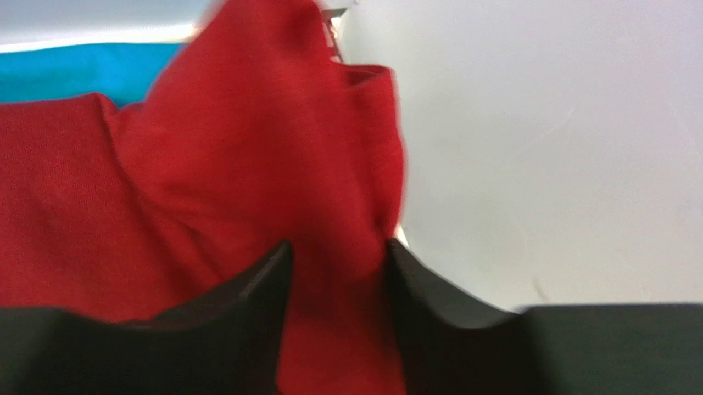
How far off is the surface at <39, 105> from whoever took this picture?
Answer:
Around 15.7 cm
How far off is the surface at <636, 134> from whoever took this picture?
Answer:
Around 17.9 cm
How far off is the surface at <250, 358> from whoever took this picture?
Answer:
Around 8.9 cm
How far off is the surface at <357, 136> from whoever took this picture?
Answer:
Around 13.6 cm
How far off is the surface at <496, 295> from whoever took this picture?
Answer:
Around 27.9 cm
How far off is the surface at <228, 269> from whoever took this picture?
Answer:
Around 15.4 cm
